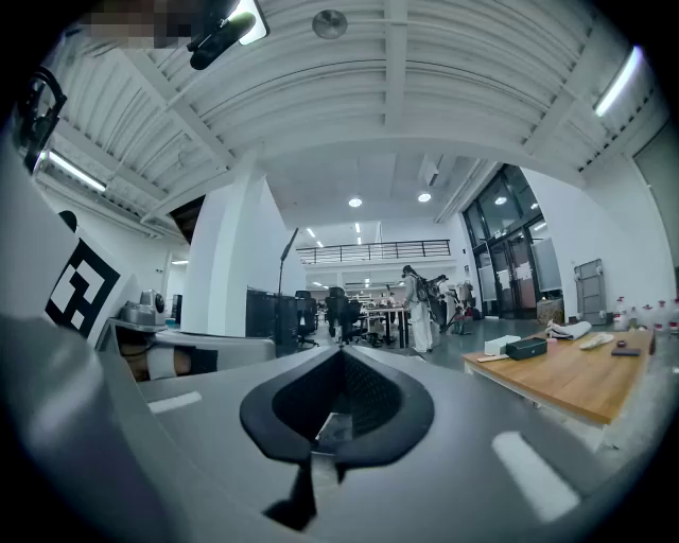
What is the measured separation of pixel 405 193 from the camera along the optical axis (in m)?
5.988

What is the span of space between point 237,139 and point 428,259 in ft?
22.370

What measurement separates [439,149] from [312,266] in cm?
606.3

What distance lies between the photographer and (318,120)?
4.134ft

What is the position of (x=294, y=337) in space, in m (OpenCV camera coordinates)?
(-0.774, 1.112, 2.387)

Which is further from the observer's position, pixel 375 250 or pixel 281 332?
pixel 375 250

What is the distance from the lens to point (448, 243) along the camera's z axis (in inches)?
250.94

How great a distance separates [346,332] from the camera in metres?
2.318

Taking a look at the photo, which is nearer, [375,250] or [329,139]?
[329,139]

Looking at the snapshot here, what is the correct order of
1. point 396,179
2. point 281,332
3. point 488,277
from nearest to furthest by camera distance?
point 281,332 → point 488,277 → point 396,179

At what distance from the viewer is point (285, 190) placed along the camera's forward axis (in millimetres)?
5926

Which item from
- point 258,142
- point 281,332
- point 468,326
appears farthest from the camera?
point 468,326

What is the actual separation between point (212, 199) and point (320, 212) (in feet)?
18.845

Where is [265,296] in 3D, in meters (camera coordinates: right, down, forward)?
(-0.887, 0.323, 1.726)

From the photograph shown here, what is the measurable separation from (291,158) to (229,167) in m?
0.768

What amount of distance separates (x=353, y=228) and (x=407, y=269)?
4.804 m

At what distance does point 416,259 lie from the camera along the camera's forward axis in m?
6.218

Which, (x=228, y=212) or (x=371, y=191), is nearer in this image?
(x=228, y=212)

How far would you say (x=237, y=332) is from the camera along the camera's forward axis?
3.592 ft

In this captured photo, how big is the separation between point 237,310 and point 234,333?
18.6cm

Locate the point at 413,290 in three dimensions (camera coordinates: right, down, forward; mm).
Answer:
(1176, 362, 2533)

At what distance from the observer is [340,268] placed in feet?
21.809

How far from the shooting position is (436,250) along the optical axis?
20.954 feet
